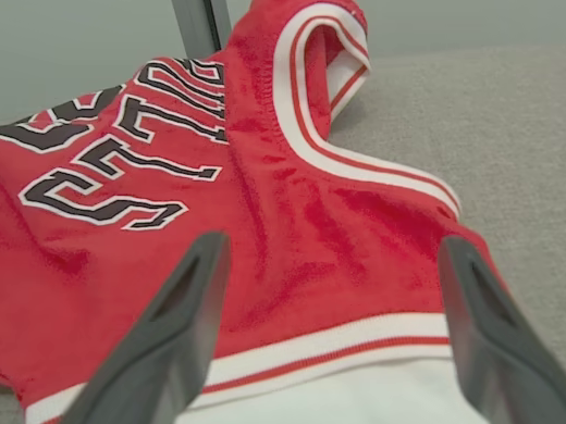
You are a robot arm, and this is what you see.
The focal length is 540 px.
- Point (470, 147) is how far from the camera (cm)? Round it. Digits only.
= 28
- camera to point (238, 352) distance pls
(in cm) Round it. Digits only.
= 19
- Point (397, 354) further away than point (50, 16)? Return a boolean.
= False
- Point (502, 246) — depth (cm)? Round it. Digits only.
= 22
